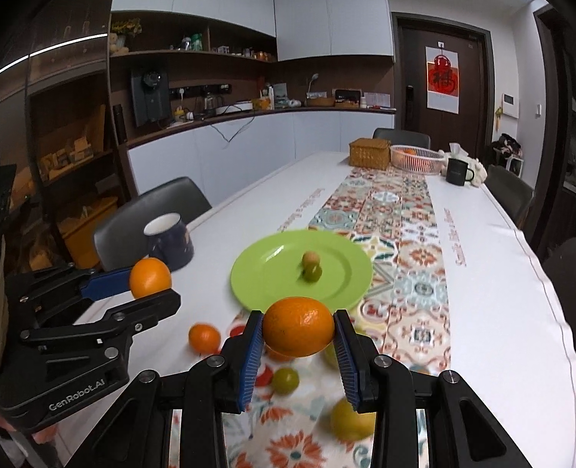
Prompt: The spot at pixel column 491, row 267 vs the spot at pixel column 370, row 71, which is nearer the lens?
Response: the spot at pixel column 491, row 267

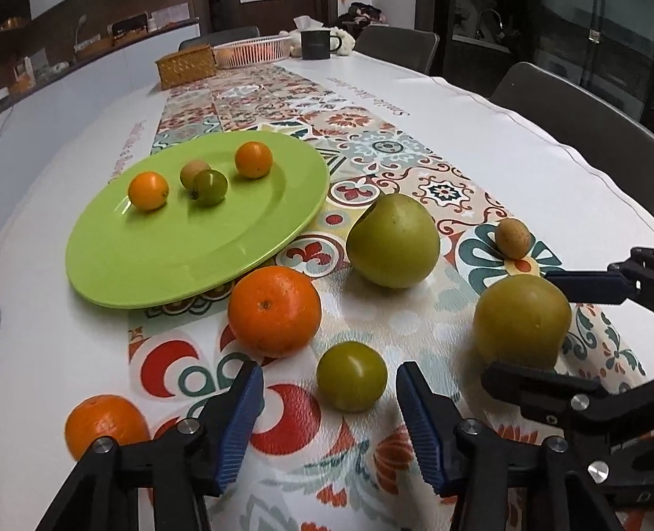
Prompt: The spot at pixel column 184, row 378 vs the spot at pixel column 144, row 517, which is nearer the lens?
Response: the spot at pixel column 144, row 517

